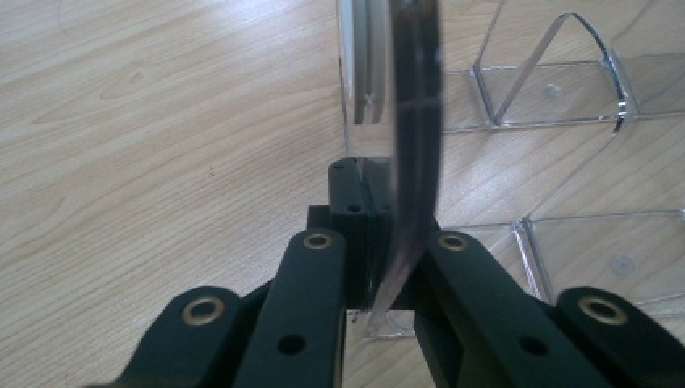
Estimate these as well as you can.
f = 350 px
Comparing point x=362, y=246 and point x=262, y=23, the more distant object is point x=262, y=23.
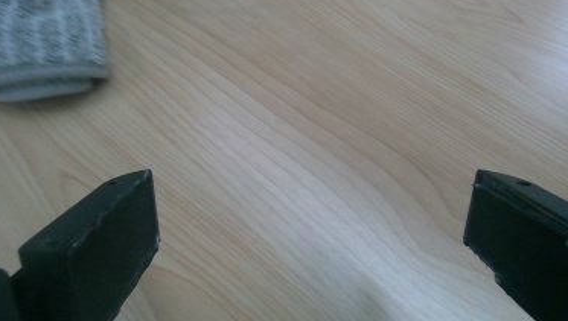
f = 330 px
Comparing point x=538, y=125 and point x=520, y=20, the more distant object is point x=520, y=20.
